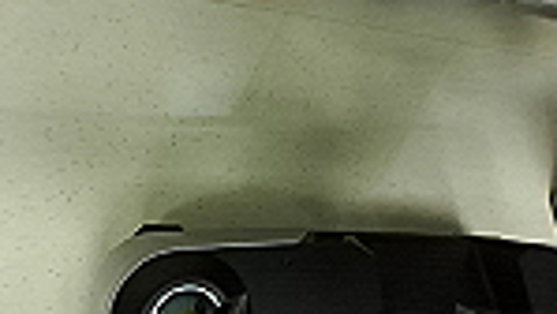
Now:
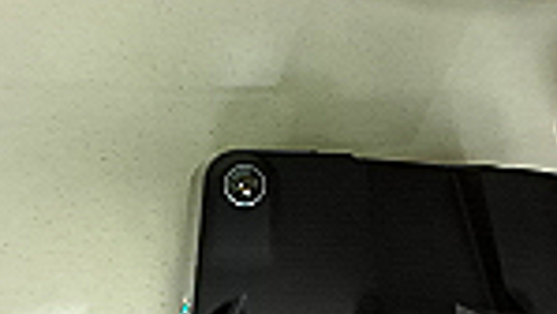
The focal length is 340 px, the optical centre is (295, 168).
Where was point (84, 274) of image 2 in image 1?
out of view
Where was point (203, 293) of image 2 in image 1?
out of view
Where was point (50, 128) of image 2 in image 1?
out of view
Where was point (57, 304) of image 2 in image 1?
out of view
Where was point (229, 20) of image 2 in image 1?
[173, 20]
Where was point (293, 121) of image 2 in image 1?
[256, 159]
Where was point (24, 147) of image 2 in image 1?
out of view
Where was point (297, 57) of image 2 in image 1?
[262, 75]
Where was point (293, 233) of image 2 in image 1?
out of view
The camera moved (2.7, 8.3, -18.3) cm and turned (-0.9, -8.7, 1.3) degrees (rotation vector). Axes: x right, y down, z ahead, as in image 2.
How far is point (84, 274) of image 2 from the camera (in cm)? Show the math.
Match in image 1: out of view, so can't triangulate
Depth ≈ 63.0 cm
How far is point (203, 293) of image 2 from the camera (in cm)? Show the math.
Match in image 1: out of view, so can't triangulate
Depth ≈ 39.7 cm
